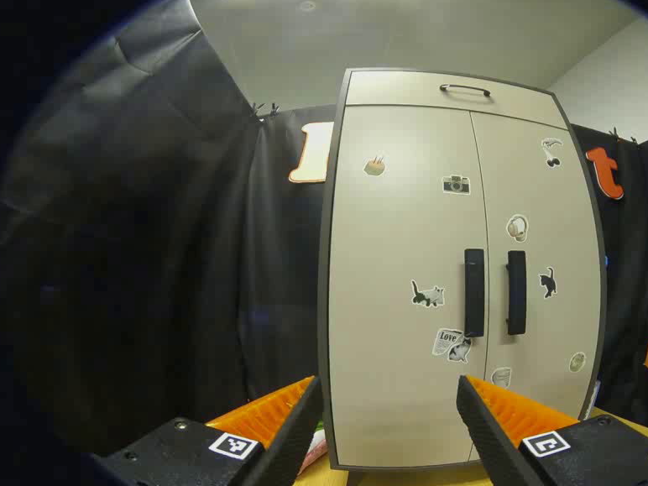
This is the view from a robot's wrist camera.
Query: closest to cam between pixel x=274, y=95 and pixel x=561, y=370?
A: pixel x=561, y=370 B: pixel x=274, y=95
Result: A
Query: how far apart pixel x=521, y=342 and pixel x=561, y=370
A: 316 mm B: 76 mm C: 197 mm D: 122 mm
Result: D
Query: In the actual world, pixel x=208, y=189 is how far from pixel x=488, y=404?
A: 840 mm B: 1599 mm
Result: A
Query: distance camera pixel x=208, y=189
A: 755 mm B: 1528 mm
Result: A
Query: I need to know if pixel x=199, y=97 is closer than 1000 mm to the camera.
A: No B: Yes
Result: B
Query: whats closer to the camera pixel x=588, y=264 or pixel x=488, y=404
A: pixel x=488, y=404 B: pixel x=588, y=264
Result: A
